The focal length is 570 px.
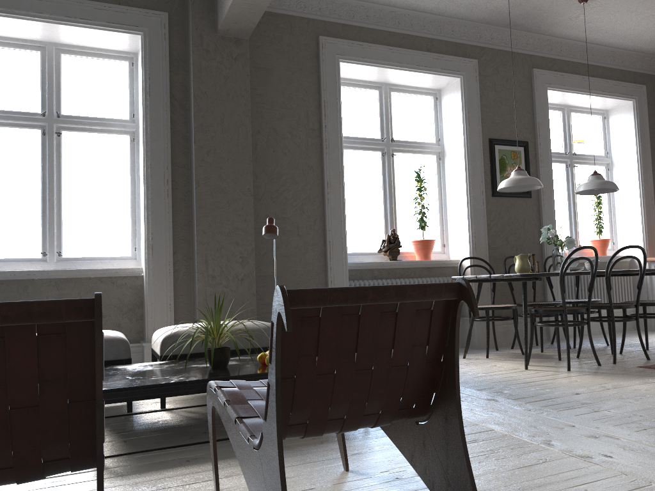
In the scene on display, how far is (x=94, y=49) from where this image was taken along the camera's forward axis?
4755 millimetres

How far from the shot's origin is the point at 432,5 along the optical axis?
17.6 ft

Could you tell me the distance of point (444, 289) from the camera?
1431 millimetres

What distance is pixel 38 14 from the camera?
4.25 metres

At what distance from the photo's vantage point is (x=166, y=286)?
4.47 m

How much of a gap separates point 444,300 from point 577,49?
600 centimetres

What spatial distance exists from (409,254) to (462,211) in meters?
0.69

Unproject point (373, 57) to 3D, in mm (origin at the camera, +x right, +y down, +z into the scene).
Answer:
(203, -1794, 5397)

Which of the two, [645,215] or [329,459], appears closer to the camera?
[329,459]

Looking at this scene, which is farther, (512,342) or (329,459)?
(512,342)

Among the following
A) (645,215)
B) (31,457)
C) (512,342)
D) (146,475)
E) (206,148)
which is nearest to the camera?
(31,457)

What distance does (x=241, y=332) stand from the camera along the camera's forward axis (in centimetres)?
363

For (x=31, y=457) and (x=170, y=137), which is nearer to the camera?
(x=31, y=457)

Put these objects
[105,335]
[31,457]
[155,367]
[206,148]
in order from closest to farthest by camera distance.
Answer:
[31,457] → [155,367] → [105,335] → [206,148]

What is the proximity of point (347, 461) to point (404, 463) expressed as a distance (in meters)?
0.23

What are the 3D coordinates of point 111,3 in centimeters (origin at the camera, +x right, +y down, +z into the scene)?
(-191, -192, 449)

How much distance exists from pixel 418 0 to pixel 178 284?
3.36m

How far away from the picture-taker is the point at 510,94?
240 inches

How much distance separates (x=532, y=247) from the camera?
239 inches

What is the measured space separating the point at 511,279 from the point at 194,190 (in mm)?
2612

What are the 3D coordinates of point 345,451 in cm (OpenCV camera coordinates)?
(-2, 79, 217)

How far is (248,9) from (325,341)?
11.7 feet

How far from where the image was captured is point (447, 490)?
1.52 metres
